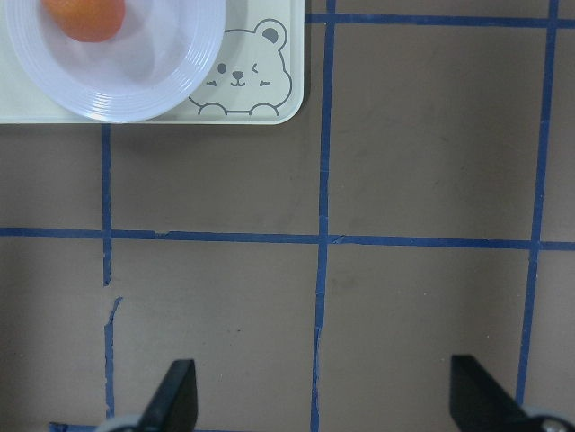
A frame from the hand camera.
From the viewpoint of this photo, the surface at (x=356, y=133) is 45.7 cm away.
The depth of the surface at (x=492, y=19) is 44.2 cm.
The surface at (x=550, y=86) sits 44.9 cm from the camera.
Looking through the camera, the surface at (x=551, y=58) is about 44.5 cm away.
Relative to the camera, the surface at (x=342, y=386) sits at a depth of 49.1 cm.
